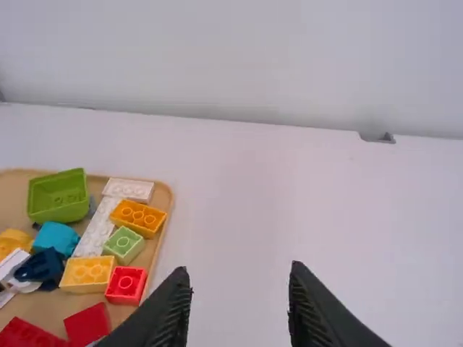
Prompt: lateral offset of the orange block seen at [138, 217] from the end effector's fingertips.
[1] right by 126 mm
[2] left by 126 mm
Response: [2] left by 126 mm

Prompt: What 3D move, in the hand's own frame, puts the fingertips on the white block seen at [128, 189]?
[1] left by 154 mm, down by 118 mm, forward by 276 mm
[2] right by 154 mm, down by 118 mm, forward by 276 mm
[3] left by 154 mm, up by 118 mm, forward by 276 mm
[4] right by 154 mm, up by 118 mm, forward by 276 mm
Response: [1] left by 154 mm, down by 118 mm, forward by 276 mm

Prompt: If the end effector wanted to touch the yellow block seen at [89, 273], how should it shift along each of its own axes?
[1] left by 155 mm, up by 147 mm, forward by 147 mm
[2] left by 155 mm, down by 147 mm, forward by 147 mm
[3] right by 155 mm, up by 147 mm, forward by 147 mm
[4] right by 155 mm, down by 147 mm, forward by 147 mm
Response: [2] left by 155 mm, down by 147 mm, forward by 147 mm

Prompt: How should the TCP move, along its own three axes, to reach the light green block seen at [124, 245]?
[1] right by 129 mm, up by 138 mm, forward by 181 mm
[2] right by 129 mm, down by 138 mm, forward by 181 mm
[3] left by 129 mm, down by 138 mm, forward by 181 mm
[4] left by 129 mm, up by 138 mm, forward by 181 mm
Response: [3] left by 129 mm, down by 138 mm, forward by 181 mm

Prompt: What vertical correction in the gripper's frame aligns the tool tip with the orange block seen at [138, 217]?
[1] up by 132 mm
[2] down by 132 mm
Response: [2] down by 132 mm

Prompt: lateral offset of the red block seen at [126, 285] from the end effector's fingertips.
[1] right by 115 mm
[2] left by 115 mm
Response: [2] left by 115 mm

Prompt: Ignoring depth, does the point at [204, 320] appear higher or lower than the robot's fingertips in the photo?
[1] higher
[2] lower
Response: [2] lower

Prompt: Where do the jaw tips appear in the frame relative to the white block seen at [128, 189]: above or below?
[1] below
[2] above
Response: [1] below

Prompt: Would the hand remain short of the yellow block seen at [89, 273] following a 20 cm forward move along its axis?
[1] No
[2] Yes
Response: [1] No

